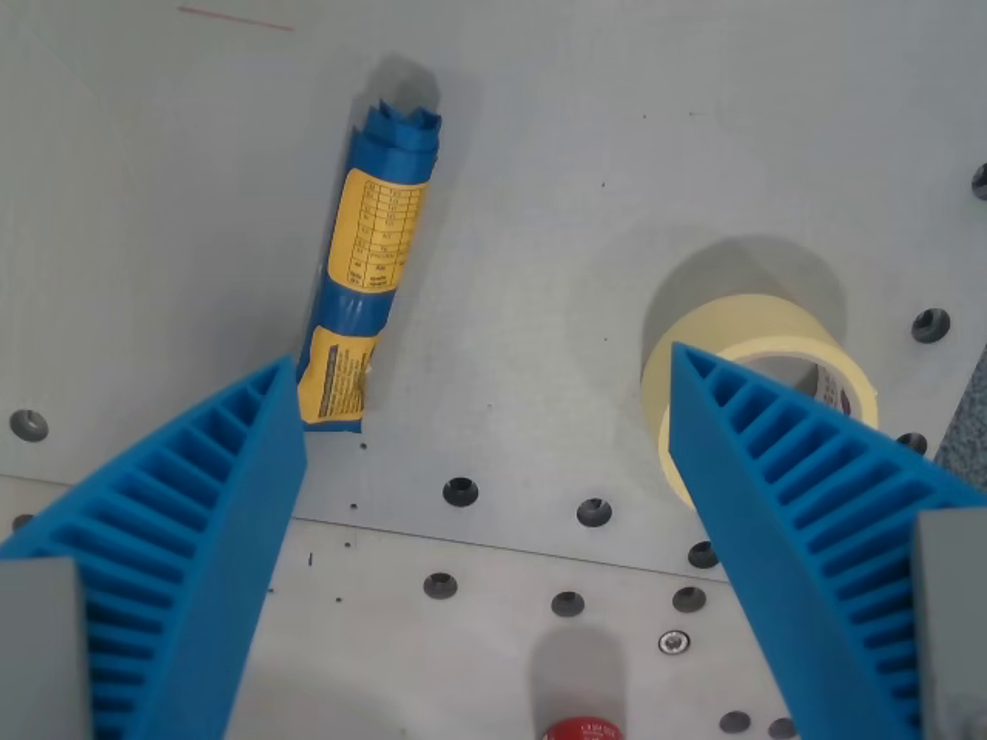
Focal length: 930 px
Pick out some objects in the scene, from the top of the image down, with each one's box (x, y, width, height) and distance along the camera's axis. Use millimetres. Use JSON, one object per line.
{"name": "blue and yellow tube", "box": [298, 102, 143, 330], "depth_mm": 357}
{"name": "beige masking tape roll", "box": [642, 294, 236, 212], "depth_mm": 388}

